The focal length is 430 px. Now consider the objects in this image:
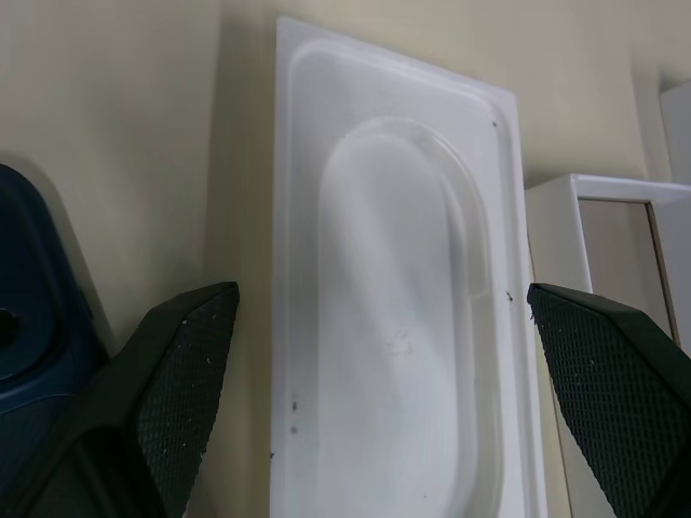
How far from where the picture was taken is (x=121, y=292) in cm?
8.4

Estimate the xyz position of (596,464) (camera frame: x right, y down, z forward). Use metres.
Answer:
(0.044, 0.036, 0.075)

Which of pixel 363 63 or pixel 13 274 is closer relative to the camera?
pixel 13 274

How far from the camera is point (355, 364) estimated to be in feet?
0.355

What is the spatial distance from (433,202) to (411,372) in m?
0.052

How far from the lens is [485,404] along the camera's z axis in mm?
129

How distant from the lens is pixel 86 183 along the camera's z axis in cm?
8.5

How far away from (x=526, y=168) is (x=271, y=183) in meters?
0.093

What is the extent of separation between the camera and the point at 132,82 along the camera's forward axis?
0.092 metres

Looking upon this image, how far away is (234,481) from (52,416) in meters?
0.038

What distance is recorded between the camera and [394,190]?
4.87 inches

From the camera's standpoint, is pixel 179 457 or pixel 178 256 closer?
pixel 179 457

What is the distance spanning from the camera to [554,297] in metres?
0.091

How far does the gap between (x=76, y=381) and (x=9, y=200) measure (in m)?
0.036

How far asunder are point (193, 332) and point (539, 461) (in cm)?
11.5

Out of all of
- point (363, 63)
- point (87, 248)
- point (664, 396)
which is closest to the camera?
point (664, 396)

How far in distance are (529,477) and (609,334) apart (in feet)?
0.266

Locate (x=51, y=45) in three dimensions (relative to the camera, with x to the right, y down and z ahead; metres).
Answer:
(-0.061, -0.044, 0.085)

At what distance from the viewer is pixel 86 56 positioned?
3.46 inches

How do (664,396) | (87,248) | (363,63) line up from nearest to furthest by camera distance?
(664,396) < (87,248) < (363,63)

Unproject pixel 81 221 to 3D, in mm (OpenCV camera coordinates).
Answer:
(-53, -8, 83)

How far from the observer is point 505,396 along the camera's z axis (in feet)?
0.430

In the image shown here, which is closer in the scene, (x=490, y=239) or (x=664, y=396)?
(x=664, y=396)
